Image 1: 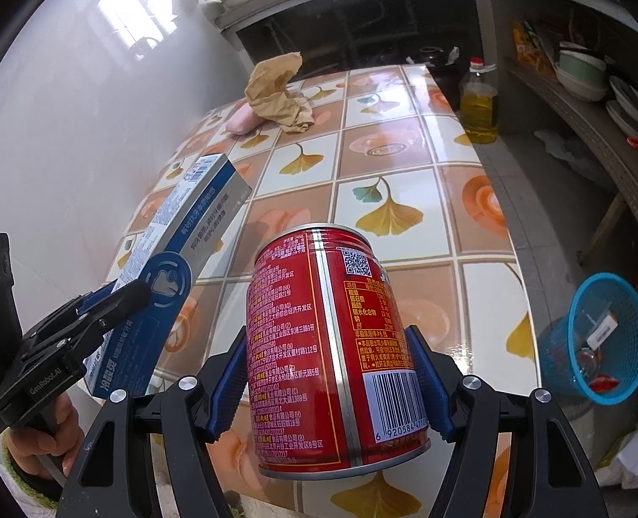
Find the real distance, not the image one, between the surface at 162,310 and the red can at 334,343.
about 5.3 inches

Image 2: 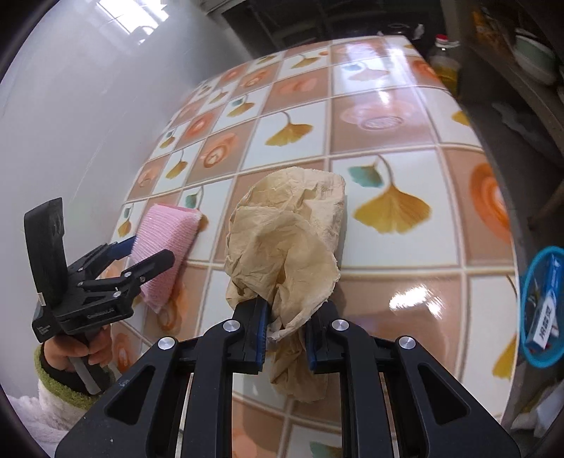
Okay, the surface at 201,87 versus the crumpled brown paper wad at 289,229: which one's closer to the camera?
the crumpled brown paper wad at 289,229

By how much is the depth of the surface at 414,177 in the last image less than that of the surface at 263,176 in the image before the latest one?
6.4 inches

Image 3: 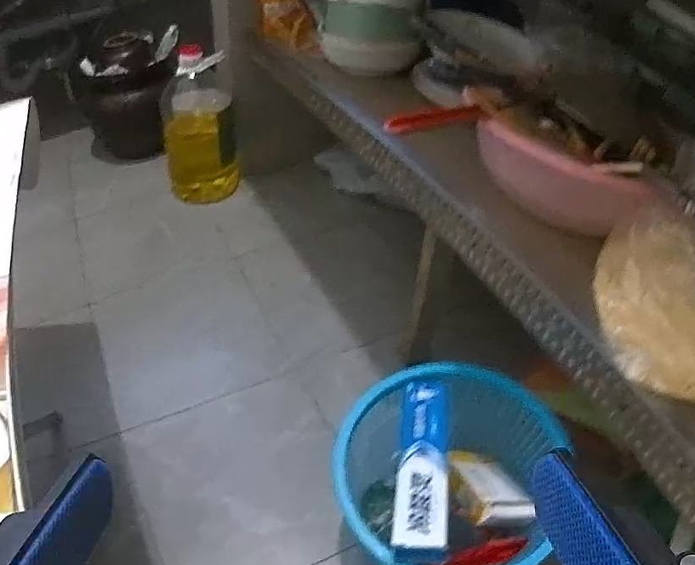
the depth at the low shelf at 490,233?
about 19.8 inches

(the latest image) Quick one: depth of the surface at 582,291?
about 17.7 inches

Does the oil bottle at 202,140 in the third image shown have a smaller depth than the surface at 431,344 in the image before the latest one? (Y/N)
N

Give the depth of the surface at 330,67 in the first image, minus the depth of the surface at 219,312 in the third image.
12.5 inches

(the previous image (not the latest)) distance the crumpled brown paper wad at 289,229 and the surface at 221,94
about 16.5 inches

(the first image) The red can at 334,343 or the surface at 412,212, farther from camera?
the surface at 412,212

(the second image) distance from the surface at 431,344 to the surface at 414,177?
about 4.3 inches

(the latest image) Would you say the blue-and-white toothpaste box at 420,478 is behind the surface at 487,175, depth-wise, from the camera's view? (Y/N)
N

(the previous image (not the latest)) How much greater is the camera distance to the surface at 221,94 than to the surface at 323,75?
about 5.0 inches

